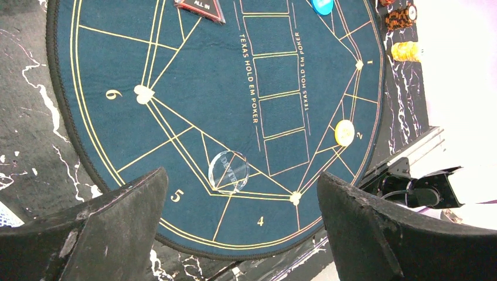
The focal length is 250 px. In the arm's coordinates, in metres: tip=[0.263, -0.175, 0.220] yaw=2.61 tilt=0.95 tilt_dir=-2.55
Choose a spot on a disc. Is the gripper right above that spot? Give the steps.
Disc: pixel (344, 130)
Where the gripper would land: (160, 149)
Offset right in the image ≈ 0.342 m
Offset up in the image ≈ 0.024 m
Image right, in the arm's axes = (cos(yaw), sin(yaw)) = (cos(2.61), sin(2.61)) = (-0.862, 0.507)
Image up, in the arm's axes = (-sin(yaw), cos(yaw)) = (-0.507, -0.862)
Move = offset right × image right + offset up × image up = 0.342 × (-0.862, 0.507) + 0.024 × (-0.507, -0.862) = (-0.307, 0.153) m
Goal = tip + move = (0.263, -0.175) + (-0.307, 0.153) = (-0.044, -0.022) m
Length of the move = √((-0.307)² + 0.153²) = 0.343 m
Lined up (within 0.02 m)? 0.343 ≥ 0.02, so no
